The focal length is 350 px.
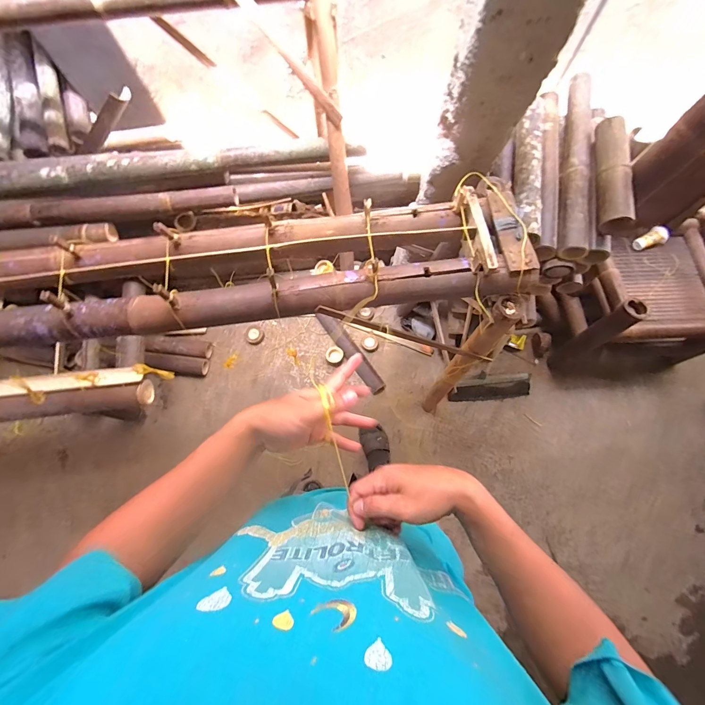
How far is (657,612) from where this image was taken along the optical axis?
133.2 cm

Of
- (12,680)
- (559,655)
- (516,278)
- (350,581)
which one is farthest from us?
(516,278)

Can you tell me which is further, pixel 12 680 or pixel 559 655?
pixel 559 655

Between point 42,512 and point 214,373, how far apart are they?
91.4 cm

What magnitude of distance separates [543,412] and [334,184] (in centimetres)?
130.7

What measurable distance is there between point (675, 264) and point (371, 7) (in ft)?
4.951

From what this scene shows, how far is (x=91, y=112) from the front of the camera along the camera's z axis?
54.82 inches

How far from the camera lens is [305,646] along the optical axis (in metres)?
0.234

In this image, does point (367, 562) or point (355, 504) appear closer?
point (367, 562)

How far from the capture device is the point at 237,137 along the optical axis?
157.8cm

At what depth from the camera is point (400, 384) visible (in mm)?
1566

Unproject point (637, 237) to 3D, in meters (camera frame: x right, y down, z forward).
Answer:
(1.173, -0.475, 1.449)

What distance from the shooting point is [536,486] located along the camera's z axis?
1502 millimetres

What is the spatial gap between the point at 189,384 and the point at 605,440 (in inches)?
71.39

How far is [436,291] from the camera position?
67.3 centimetres

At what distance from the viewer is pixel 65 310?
0.629 m

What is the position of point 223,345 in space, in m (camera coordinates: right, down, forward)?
(-0.593, -0.034, 1.617)

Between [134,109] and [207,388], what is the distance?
1.161 meters

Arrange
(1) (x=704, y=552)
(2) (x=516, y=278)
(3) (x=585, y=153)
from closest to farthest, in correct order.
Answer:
(2) (x=516, y=278) → (3) (x=585, y=153) → (1) (x=704, y=552)

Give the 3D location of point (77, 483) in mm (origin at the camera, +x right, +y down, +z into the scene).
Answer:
(-1200, 572, 1535)

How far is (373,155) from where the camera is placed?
1.501m

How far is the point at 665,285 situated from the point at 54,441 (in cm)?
259.9

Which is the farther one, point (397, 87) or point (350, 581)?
point (397, 87)
